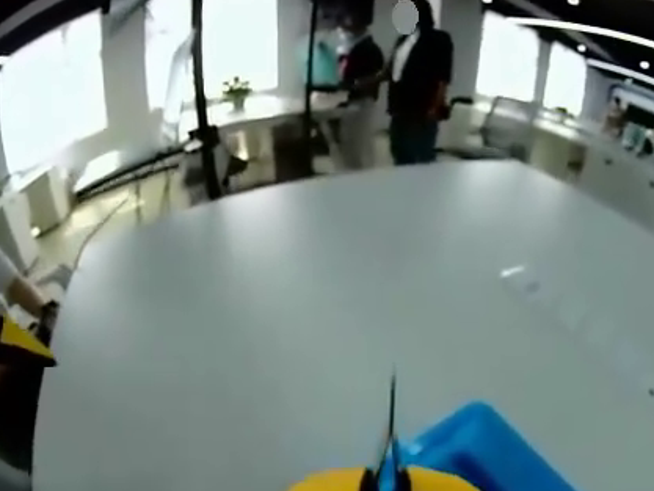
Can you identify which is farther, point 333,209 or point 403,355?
point 333,209

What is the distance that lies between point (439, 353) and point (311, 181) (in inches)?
19.93

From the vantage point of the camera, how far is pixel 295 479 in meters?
0.19

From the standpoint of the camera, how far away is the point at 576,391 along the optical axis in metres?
0.23

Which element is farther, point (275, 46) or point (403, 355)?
point (275, 46)

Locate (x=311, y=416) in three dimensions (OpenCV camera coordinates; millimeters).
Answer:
(-16, 133, 238)

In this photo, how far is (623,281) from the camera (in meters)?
0.37

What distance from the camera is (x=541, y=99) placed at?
12.569 ft

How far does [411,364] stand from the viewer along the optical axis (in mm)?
276

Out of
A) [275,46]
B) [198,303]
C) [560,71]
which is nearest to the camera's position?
[198,303]

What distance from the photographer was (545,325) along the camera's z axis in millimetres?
305

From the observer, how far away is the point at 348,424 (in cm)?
23.0

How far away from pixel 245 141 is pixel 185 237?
217.9 centimetres

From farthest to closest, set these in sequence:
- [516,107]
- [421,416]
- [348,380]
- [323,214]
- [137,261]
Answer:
1. [516,107]
2. [323,214]
3. [137,261]
4. [348,380]
5. [421,416]

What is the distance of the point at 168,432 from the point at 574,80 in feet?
18.99

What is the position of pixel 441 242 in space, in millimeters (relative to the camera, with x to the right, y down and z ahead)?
(164, -7, 464)

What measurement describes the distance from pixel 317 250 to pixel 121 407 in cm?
31.0

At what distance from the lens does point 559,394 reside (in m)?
0.23

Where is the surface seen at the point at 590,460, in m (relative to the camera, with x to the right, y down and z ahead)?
(0.209, 0.167, 0.163)

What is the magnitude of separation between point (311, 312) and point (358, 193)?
1.116ft

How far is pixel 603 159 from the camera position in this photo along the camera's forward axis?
5.366 ft

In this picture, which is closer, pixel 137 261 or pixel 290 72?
pixel 137 261

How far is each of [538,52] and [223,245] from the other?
5181mm
